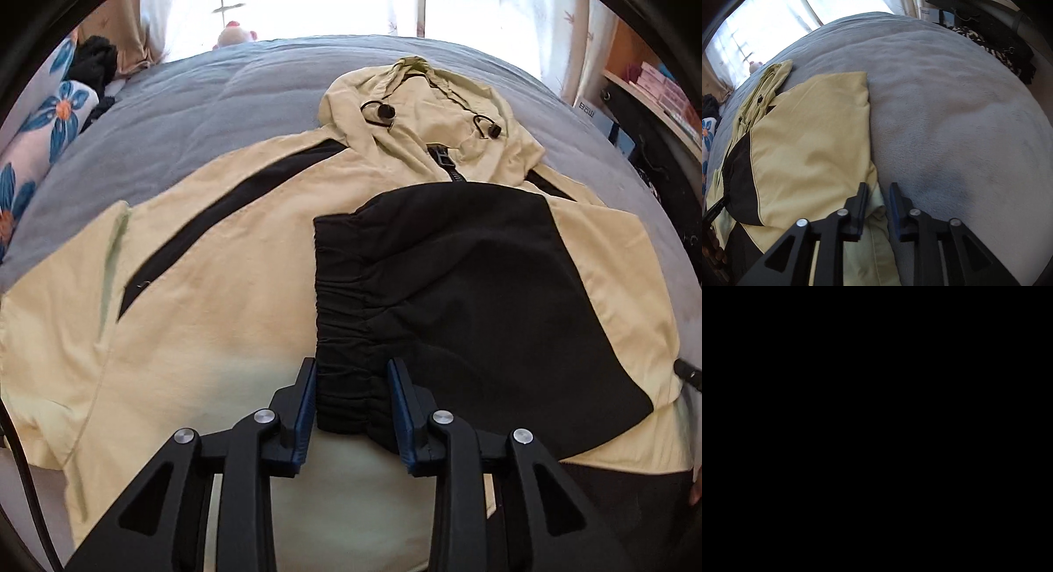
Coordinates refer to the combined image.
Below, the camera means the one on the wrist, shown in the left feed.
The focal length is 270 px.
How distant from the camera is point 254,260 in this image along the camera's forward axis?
149mm

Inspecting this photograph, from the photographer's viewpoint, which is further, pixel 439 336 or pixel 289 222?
pixel 289 222

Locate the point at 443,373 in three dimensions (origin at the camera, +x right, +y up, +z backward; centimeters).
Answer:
(4.3, -3.4, -11.7)

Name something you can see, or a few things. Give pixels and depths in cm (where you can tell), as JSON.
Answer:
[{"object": "pale yellow hooded jacket", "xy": [228, 273], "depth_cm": 14.3}, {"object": "stuffed toy", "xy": [232, 35]}, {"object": "grey bed", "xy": [184, 123], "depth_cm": 26.0}]

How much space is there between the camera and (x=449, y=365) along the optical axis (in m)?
0.119

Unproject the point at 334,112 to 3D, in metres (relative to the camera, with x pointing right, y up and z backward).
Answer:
(-0.015, 0.170, -0.205)

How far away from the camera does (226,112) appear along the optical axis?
26.4 centimetres

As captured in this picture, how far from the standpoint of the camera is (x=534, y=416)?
103mm

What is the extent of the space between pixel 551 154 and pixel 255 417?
43.4cm

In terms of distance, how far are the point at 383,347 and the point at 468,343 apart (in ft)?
0.141

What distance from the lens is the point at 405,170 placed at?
19.1 cm

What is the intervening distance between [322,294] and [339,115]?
17.8 centimetres

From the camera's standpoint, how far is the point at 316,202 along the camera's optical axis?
0.557 ft

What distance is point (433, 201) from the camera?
0.153 metres

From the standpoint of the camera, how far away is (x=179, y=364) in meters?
0.115

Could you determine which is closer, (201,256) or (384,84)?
(201,256)

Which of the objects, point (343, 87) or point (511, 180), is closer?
point (511, 180)
